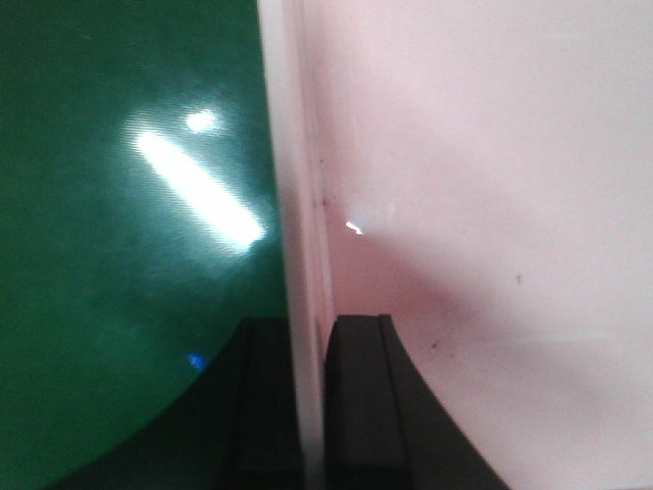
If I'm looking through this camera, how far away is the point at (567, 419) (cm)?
17.8
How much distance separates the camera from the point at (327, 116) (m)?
0.182
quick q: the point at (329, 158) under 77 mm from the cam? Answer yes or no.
No.
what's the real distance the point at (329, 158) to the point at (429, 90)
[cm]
4.2
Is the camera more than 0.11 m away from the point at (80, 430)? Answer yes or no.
Yes.
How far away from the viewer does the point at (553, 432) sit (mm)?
179
